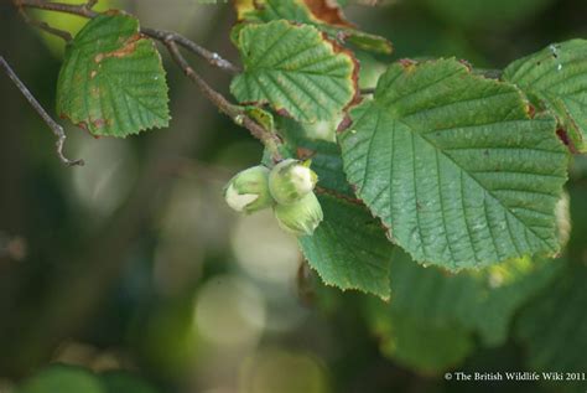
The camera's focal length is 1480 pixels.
Is the distance from the camera to the twig @ <226, 104> greater than the distance to point <498, 284>?
a: No
b: Yes
a
What depth does the camera see the green leaf @ <456, 166> at?
a: 0.405 m
b: 0.830 m
c: 0.579 m
c
Guess how far the green hazelnut @ <291, 181> is from the lens.
a: 0.273 m
b: 0.527 m
b
From this vantage point, how far off is point <472, 177>?
a: 1.165 m
b: 0.580 m
b
What's the distance from my viewpoint to point <363, 163>?
a: 0.572 m
b: 2.548 m
c: 1.207 m
a
What's the camera depth reading for point <254, 120>?
a: 0.559 m
b: 0.259 m
a
distance the green leaf @ <456, 166> and the green hazelnut @ <291, 181>
a: 0.175 m
b: 0.040 m
c: 0.083 m
c
